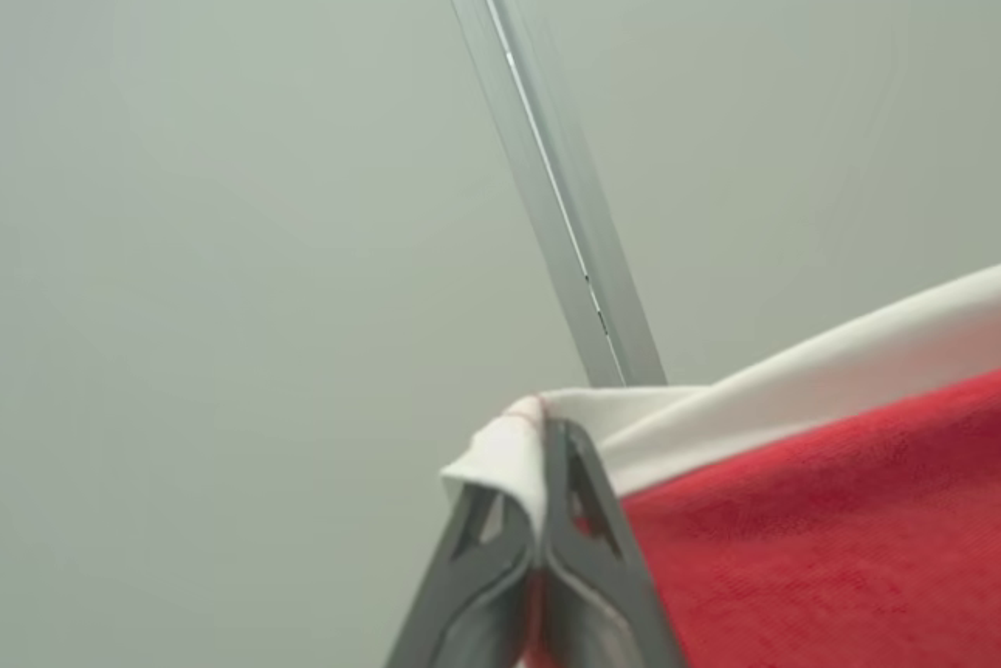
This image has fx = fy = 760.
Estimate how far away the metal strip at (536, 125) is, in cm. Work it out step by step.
Actual size ~ 6.5 cm
Endpoints: (500, 138), (572, 113)
Size in pixels = sqrt((572 - 500)**2 + (138 - 113)**2) = 76 px
Depth = focal length * actual size / size in pixels = 760 * 6.5 / 76 = 65.0 cm
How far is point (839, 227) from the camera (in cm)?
71.7
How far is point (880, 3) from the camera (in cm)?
71.7
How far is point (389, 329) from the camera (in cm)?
60.6
